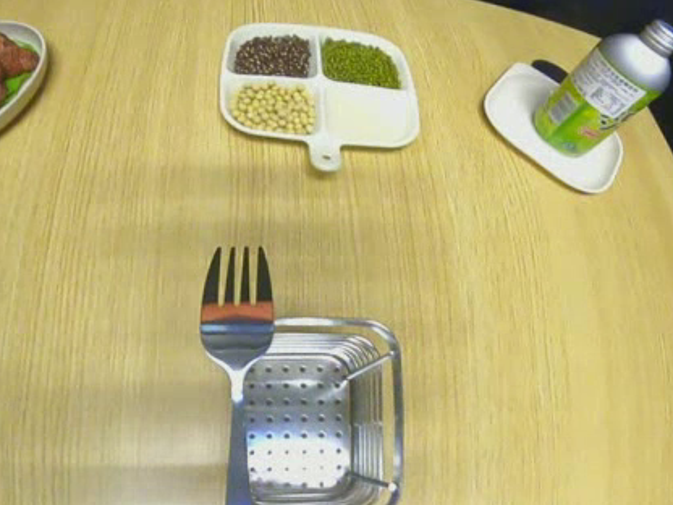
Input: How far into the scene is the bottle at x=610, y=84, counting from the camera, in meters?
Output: I'd estimate 0.342 m.
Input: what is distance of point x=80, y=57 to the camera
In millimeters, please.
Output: Roughly 404 mm.
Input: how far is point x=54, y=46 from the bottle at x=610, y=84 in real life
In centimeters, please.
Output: Around 45.6 cm.
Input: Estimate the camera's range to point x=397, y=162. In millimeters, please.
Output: Roughly 385 mm from the viewpoint.
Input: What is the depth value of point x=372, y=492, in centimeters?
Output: Depth: 27.5 cm.
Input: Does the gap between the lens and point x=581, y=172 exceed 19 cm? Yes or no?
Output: Yes.
